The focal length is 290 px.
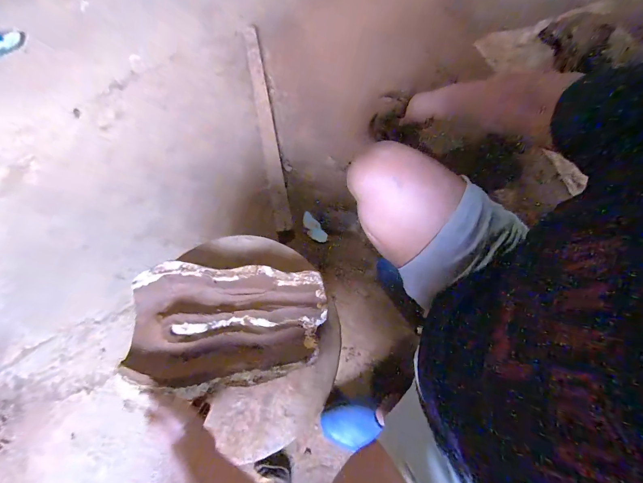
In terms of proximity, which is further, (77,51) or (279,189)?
(77,51)

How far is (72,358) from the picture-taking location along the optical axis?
0.830 meters

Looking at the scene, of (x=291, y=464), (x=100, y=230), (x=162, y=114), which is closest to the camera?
(x=291, y=464)

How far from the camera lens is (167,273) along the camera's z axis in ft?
1.772

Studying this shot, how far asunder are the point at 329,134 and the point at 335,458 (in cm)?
92.3

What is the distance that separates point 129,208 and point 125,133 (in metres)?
0.295

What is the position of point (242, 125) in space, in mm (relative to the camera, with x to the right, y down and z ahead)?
(-273, -401, 1002)

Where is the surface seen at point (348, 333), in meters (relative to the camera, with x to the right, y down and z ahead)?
(0.076, 0.258, 0.814)

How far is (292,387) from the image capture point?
20.25 inches

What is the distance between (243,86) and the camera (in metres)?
1.023

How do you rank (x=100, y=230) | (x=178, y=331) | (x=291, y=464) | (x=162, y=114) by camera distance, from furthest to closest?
(x=162, y=114), (x=100, y=230), (x=291, y=464), (x=178, y=331)

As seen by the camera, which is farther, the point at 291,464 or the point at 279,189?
the point at 279,189

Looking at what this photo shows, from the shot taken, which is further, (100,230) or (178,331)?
(100,230)

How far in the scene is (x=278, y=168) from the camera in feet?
3.179

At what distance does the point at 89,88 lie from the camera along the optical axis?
1074 millimetres

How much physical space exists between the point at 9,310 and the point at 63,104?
0.749 meters

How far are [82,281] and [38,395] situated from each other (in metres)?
0.323

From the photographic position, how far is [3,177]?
1016 mm

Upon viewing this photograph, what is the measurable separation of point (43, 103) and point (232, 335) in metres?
1.261

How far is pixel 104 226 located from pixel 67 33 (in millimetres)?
822

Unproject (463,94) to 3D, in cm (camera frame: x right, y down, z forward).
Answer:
(30.3, -31.3, 61.6)

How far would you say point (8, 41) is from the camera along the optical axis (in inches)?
45.01

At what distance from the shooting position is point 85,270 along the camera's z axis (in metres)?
0.879
